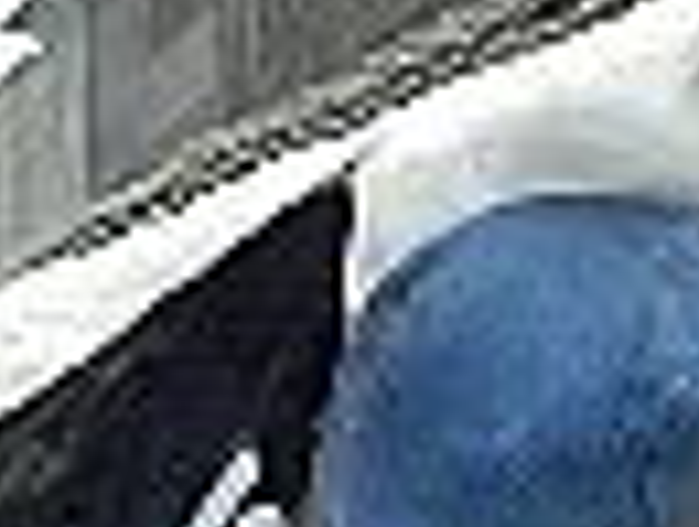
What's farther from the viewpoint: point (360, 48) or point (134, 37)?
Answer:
Point (134, 37).
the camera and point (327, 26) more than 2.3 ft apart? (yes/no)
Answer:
Yes.
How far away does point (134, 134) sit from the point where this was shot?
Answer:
6.1 ft.
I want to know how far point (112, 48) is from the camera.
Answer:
6.5 ft.
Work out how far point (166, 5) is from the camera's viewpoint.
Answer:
5.9 ft.
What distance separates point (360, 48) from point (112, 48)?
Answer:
2.6 ft.
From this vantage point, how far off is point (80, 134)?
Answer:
6.6 ft.
